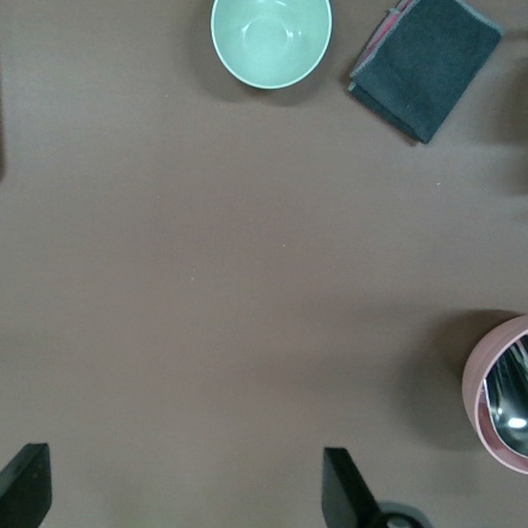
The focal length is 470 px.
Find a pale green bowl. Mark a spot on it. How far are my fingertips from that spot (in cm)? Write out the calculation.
Where the fingertips would meet: at (190, 458), depth ≈ 16.4 cm
Pale green bowl: at (269, 42), depth ≈ 49.9 cm
Forward = object depth − fingertip depth = 49.9 − 16.4 = 33.5 cm
Right of the fingertips ≈ 6.4 cm
Down from the fingertips ≈ -32.8 cm
Distance = √(forward² + right² + down²) = √(33.5² + 6.4² + (-32.8)²) = 47.3 cm
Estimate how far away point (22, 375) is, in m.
0.598
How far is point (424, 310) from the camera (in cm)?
58.0
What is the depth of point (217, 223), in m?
0.554
